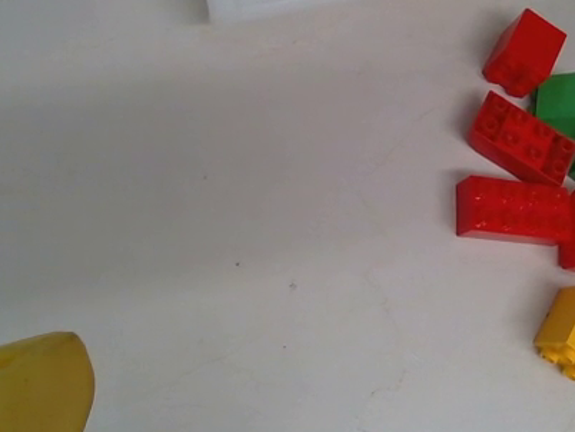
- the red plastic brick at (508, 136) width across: 3.6cm
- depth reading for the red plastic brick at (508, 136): 32.7cm
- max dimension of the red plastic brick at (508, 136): 6.4cm
